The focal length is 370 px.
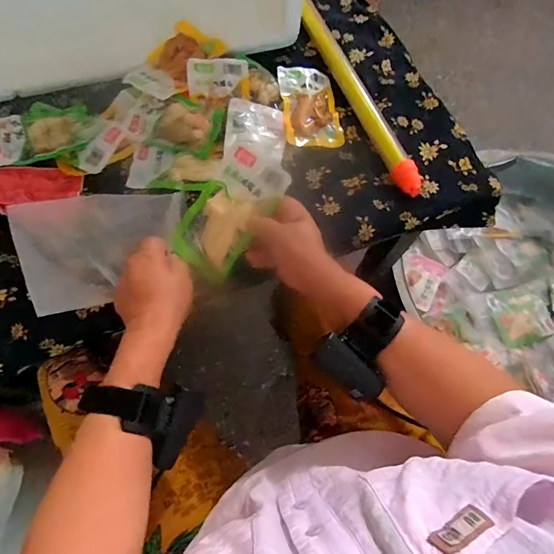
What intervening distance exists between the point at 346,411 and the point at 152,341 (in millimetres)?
232

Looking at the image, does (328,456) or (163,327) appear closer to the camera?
(163,327)

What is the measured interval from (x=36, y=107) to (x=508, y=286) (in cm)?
98.8

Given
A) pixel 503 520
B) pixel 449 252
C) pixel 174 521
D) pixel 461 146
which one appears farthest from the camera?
pixel 449 252

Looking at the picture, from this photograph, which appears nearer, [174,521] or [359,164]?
[174,521]

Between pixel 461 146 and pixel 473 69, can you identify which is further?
pixel 473 69

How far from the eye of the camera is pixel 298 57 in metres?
0.583

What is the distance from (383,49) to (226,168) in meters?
0.382

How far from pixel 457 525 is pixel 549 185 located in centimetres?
100.6

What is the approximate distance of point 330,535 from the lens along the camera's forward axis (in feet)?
0.759

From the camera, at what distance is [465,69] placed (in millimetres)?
1232

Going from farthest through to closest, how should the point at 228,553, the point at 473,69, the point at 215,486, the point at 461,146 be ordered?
the point at 473,69, the point at 461,146, the point at 215,486, the point at 228,553

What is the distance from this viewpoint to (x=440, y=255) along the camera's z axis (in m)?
0.920

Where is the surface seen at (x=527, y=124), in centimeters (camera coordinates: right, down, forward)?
(80.6, -49.3, 120.5)

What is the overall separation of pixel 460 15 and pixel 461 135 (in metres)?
1.387

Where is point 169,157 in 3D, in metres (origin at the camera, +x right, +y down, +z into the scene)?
(-0.138, -0.153, 0.480)

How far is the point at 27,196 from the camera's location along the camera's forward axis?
45.6 cm

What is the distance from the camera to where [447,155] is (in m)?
0.512

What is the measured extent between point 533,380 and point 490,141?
88.7 centimetres

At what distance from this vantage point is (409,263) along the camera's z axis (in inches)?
35.44

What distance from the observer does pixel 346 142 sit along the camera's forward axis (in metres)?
0.509

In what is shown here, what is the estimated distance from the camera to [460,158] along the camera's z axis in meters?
0.509

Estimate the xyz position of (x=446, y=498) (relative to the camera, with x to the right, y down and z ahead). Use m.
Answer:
(0.100, 0.131, 0.222)
